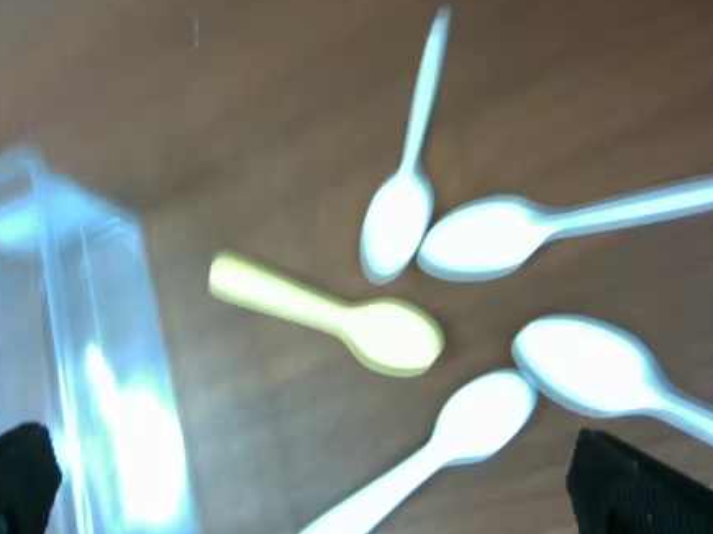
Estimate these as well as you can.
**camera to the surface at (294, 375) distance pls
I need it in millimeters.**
322 mm.

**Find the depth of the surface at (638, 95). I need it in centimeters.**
The surface at (638, 95) sits about 29.3 cm away.

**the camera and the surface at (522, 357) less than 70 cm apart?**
Yep.

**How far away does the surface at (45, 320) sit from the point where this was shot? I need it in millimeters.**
That's 395 mm.

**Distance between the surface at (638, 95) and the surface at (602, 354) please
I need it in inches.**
That's roughly 5.5 in.

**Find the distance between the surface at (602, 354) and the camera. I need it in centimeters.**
That's 27.4 cm.

